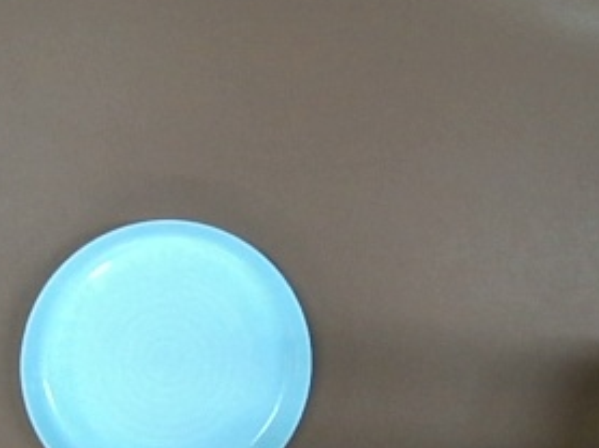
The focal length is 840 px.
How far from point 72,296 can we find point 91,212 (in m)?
0.06

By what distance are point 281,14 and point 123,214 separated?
0.566ft

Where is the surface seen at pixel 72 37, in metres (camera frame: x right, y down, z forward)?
(-0.150, -0.122, 0.546)

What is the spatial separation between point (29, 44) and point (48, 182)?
91mm

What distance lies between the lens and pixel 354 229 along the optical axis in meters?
0.57

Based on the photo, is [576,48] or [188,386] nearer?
[188,386]

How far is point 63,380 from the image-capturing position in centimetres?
52.8

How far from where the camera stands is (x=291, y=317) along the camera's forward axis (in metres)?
0.55

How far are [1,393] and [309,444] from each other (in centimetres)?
20.6

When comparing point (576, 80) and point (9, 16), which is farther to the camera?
point (576, 80)

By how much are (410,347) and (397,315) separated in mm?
24

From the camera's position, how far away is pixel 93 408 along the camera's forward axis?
53.1 cm

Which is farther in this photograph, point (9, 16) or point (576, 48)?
point (576, 48)

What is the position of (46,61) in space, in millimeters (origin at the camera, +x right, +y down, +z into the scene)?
(-166, -106, 542)

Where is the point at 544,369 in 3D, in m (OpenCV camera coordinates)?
(0.172, 0.103, 0.595)

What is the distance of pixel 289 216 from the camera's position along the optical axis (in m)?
0.57

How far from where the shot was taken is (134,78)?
55.2 centimetres

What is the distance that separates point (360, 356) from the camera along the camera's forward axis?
1.876 ft

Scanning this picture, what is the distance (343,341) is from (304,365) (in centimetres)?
3.7

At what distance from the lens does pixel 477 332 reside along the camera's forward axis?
0.59 metres

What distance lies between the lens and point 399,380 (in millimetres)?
576
